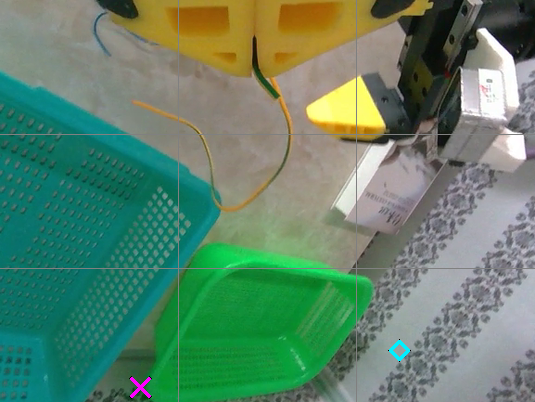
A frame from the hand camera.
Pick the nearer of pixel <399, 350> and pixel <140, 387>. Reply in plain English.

Pixel <140, 387> is closer to the camera.

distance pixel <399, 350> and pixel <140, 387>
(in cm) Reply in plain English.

Close to 49 centimeters.

